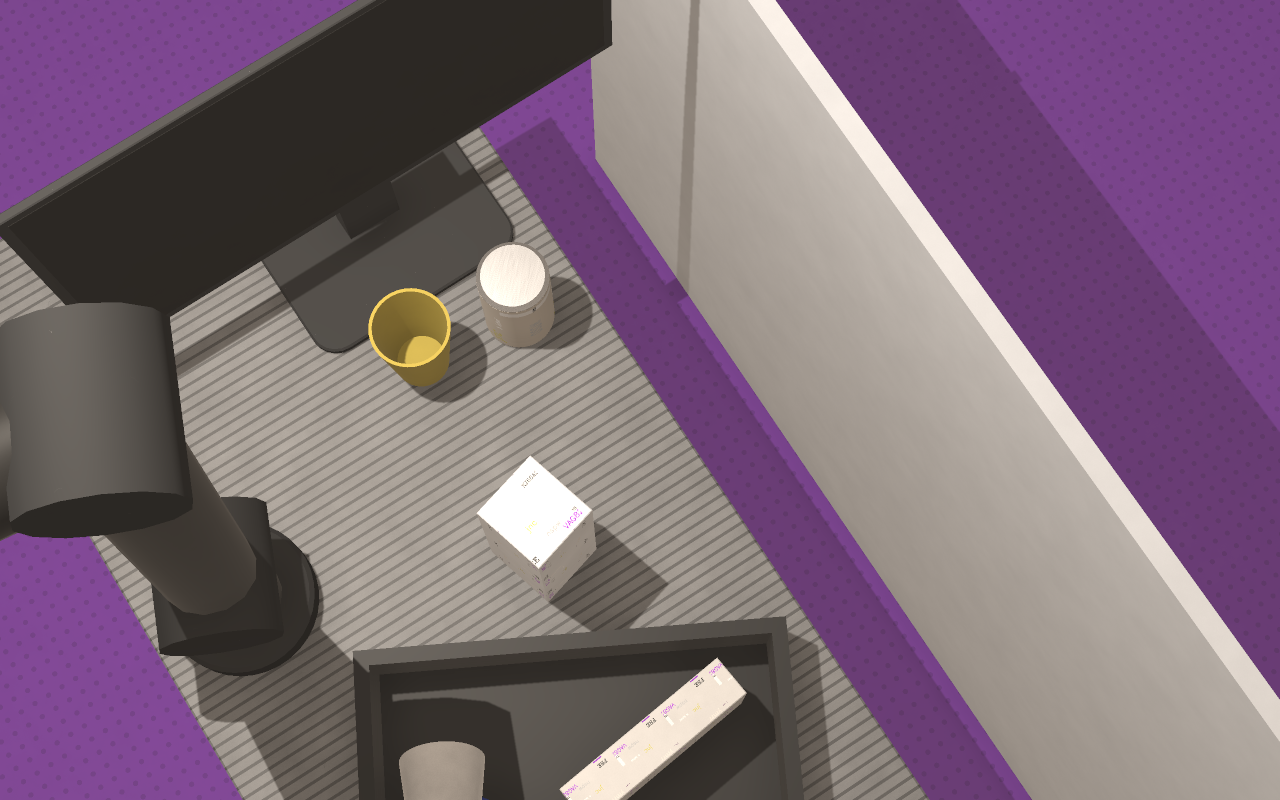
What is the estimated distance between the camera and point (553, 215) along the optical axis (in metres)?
2.658

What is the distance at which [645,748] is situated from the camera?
1.660 meters

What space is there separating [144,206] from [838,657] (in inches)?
50.08

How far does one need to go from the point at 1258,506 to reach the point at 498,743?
49.26 inches

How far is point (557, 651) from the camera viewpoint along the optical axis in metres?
1.711

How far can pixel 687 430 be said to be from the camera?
2584mm

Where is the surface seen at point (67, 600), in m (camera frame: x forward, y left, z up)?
(2.524, 0.741, -0.260)

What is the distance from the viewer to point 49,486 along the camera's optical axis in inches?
42.86

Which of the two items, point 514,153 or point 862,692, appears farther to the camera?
point 514,153

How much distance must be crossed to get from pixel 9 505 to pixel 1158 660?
1008mm

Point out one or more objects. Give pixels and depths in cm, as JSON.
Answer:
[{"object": "box", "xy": [538, 528], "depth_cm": 161.6}]

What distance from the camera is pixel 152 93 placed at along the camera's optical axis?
2.701m

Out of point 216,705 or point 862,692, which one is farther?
point 862,692

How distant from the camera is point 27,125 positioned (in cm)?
268.8

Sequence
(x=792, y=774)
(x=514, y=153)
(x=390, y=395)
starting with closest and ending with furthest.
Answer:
1. (x=792, y=774)
2. (x=390, y=395)
3. (x=514, y=153)

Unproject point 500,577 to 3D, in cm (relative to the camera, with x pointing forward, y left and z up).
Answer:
(179.3, 12.8, -16.3)

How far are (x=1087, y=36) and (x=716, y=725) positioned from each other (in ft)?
4.516

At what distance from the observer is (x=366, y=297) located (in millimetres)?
1850
